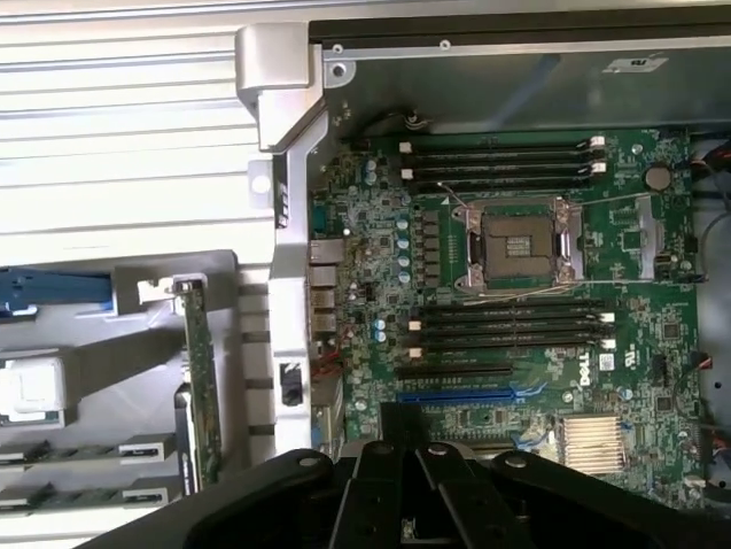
the spot at (675, 94) depth from viewpoint: 29 cm
estimated depth of the spot at (403, 327): 36 cm
deeper of the spot at (305, 105) and the green motherboard near (642, 378): the green motherboard near (642, 378)
the processor socket z distance from camera: 36 cm
